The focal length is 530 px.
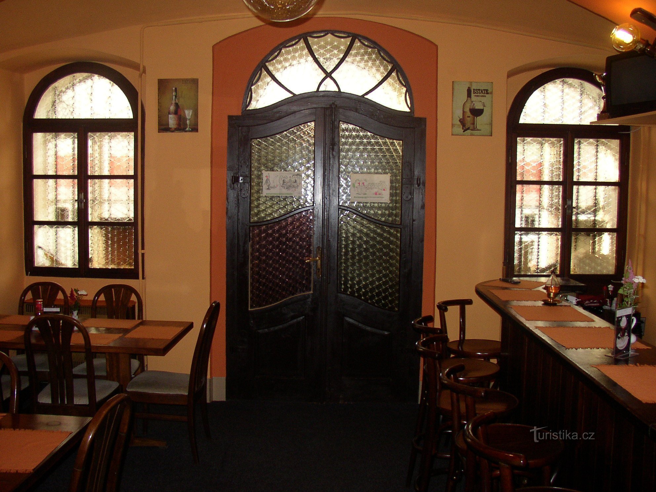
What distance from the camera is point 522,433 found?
7.29 ft

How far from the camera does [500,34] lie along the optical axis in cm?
414

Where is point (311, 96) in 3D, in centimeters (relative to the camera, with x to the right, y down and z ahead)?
(-13, -117, 414)

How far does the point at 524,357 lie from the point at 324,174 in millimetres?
2015

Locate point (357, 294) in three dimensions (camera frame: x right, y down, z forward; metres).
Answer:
(0.23, 0.38, 4.23)

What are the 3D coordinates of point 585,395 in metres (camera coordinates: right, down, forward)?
(1.05, 0.61, 2.16)

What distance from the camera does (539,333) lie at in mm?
2500

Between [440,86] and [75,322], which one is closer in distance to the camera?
[75,322]

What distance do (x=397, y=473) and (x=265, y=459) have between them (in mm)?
810

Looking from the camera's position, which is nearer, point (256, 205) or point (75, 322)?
point (75, 322)

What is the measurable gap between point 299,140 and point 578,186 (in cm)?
248

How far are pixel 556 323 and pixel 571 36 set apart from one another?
8.32 feet

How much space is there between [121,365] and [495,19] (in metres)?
3.60

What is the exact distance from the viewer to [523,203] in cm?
464

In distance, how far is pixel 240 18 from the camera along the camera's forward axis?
4129 mm

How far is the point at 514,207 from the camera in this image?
15.1 feet

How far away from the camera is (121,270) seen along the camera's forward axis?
4715 mm

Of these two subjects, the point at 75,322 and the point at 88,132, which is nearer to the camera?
the point at 75,322

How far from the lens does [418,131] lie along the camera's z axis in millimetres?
4160

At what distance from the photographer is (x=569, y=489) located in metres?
1.77

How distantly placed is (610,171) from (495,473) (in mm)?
3528
